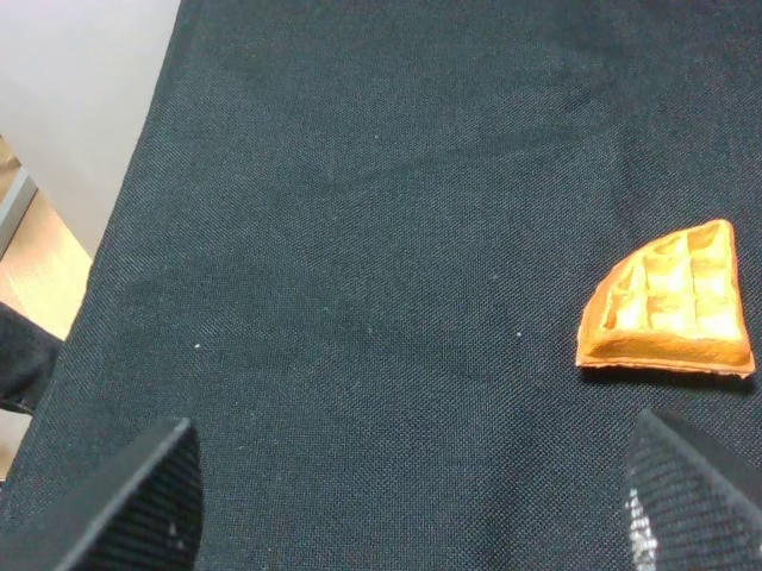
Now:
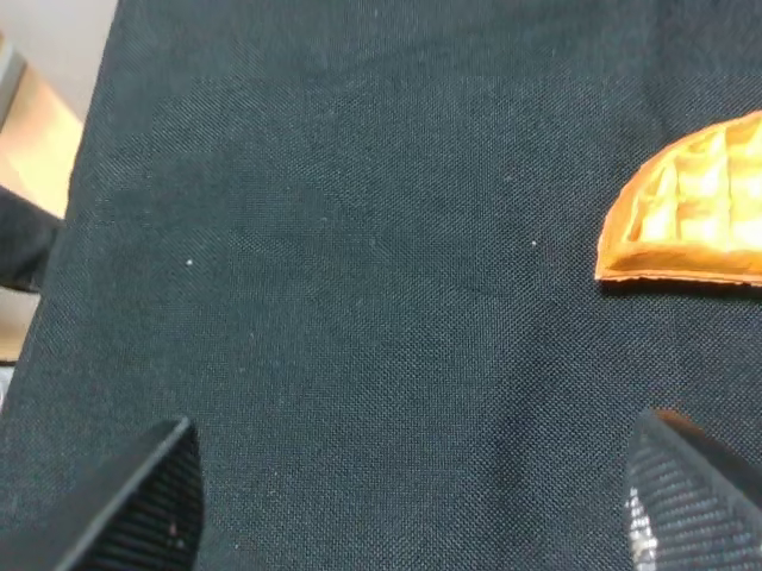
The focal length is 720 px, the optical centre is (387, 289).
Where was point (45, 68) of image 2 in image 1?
[57, 195]
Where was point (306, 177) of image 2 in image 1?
[310, 272]
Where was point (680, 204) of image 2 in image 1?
[650, 297]
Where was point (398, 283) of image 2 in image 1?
[393, 368]
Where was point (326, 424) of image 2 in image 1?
[321, 500]
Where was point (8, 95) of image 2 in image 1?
[15, 222]
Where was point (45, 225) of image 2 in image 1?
[44, 345]
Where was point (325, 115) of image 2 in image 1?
[329, 220]
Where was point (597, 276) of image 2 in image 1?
[577, 363]
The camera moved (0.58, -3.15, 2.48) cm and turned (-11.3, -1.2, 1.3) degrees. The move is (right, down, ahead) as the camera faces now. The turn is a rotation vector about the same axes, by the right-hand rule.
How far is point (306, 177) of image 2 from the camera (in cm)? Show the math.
Same point in image 1: (310, 272)
Lens distortion: small
Without the rotation = (310, 272) rotated by (11.3, 1.2, -1.3) degrees = (322, 129)
Shift in y = 129 - 177 = -48 px
Pixels from centre = 129 - 289 = -160 px
Depth = (focal length * move down - pixels from centre * move ahead) / shift = (720 * (-3.15) - (-160) * 2.48) / (-48) = (-2268 - (-396.8)) / (-48) = -1871.2 / (-48) = 39.0 cm
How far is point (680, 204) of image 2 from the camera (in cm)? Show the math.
Same point in image 1: (650, 297)
Lens distortion: small
Without the rotation = (650, 297) rotated by (11.3, 1.2, -1.3) degrees = (671, 147)
Shift in y = 147 - 204 = -57 px
Pixels from centre = 147 - 289 = -142 px
Depth = (focal length * move down - pixels from centre * move ahead) / shift = (720 * (-3.15) - (-142) * 2.48) / (-57) = (-2268 - (-352.16)) / (-57) = -1915.84 / (-57) = 33.6 cm
